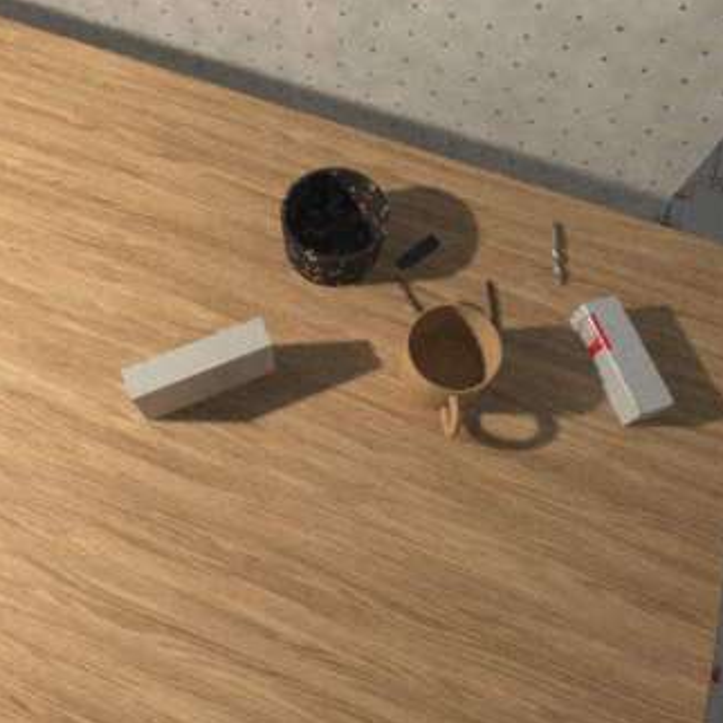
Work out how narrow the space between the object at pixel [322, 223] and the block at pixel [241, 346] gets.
0.084 m.
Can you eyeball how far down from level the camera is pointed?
71°.
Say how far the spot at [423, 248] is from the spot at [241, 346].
0.245 m.
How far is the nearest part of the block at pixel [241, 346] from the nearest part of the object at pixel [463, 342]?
0.125 m.
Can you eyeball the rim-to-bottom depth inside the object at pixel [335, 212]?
0.067 m.
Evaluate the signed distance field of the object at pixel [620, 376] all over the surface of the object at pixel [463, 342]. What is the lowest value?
0.108 m.
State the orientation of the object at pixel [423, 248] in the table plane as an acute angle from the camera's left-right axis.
39°.
